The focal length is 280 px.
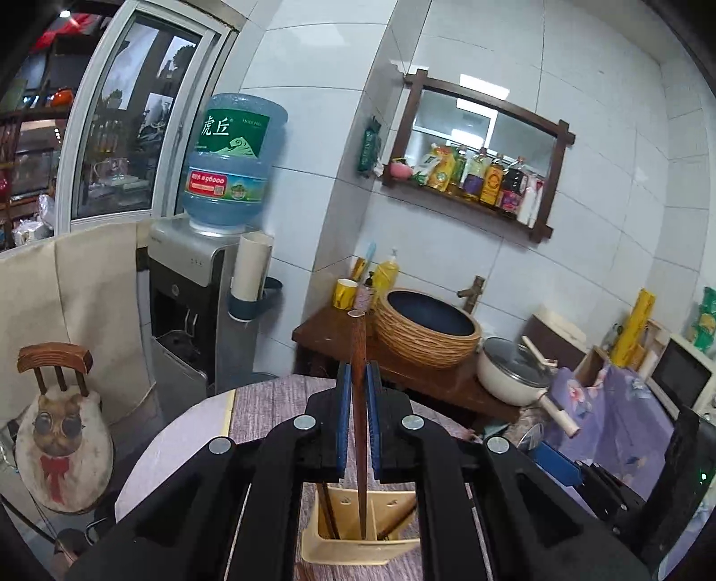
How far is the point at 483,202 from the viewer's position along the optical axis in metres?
0.930

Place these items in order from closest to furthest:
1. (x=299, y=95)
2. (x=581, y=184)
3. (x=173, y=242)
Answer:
(x=173, y=242) < (x=299, y=95) < (x=581, y=184)

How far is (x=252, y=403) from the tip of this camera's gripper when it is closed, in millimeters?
486

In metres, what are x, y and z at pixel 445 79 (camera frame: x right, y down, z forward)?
(0.381, -0.971, 0.869)

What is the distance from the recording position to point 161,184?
2.209 ft

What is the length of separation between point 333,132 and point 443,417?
864 mm

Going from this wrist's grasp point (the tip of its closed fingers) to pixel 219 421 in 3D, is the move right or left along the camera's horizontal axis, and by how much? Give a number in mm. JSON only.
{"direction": "left", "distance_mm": 269}

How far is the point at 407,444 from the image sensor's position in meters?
0.071

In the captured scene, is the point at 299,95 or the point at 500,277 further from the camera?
the point at 500,277

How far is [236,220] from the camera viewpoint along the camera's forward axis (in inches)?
28.22

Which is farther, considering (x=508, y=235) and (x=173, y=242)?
(x=508, y=235)

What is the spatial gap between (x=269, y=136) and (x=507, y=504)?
2.698 ft

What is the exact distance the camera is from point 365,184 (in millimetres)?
1015

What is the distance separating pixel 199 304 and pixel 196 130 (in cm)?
59.1

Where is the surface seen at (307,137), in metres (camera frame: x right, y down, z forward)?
(-0.158, -0.503, 0.733)

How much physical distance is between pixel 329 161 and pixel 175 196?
0.552 m

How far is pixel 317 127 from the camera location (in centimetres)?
71.6

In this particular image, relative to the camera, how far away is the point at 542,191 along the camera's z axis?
88.1 centimetres

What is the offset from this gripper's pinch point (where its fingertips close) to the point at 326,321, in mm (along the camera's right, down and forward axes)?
(-117, 42, 847)

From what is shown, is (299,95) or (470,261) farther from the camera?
(470,261)

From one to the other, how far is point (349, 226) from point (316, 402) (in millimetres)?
988

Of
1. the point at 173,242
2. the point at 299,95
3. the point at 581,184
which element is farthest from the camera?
the point at 581,184

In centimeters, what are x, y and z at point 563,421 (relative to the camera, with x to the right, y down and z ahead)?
(59.3, 35.1, 57.5)

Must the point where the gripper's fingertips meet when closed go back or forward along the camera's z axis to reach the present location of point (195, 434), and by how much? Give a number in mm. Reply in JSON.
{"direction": "forward", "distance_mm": 264}

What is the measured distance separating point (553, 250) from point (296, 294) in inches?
42.15

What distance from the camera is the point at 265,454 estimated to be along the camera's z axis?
0.061 metres

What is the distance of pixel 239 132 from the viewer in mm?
561
